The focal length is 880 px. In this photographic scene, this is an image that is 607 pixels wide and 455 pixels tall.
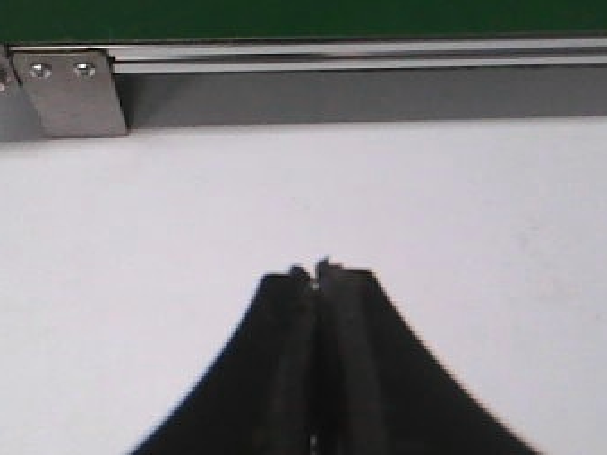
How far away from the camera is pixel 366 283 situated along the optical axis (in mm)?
114

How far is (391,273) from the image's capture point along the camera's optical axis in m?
0.358

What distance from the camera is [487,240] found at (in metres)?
0.364

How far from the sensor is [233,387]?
0.090 metres

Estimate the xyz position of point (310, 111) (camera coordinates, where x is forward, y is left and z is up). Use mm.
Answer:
(380, -3, 50)

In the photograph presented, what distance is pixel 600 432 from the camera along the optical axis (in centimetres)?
34.2

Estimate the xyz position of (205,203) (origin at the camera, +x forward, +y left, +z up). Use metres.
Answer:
(0.364, 0.041, 0.010)

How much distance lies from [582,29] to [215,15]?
0.446ft

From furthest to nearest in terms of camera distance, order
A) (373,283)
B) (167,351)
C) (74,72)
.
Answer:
(167,351) → (74,72) → (373,283)

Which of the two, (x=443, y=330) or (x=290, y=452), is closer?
(x=290, y=452)

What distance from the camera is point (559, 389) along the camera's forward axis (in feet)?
1.136

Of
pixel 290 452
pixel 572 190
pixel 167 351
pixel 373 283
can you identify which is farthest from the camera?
pixel 572 190

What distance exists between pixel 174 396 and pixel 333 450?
0.823ft

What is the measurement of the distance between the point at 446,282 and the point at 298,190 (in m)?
0.071

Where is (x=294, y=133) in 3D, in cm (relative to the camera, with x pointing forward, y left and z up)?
(37.6, 0.4, 4.0)

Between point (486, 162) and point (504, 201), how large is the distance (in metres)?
0.019

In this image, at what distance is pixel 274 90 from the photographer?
1.255 feet

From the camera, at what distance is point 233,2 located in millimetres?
317

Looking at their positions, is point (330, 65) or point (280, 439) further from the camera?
point (330, 65)

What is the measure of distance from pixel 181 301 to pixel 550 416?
14.7 centimetres

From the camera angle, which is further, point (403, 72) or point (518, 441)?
point (403, 72)

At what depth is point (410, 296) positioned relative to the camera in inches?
14.00

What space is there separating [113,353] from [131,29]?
0.123m
